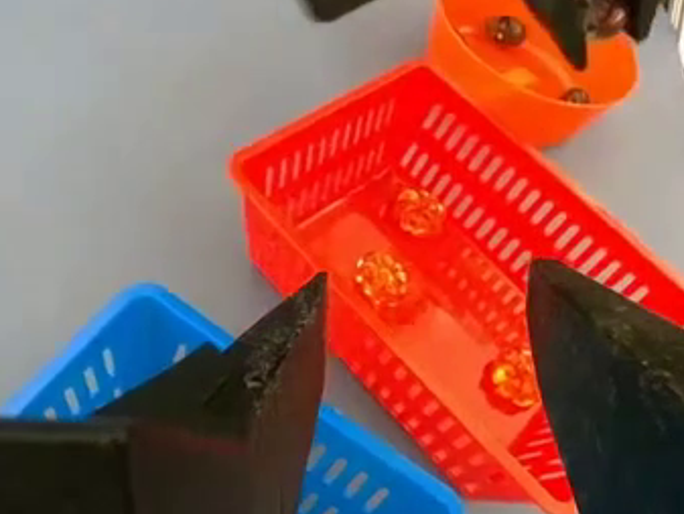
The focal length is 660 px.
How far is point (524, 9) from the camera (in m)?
0.40
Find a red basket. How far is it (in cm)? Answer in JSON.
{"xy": [398, 139], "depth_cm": 30.5}
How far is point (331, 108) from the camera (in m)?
0.25
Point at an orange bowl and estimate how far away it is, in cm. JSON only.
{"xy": [524, 96], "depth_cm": 31.7}
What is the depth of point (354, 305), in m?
0.21
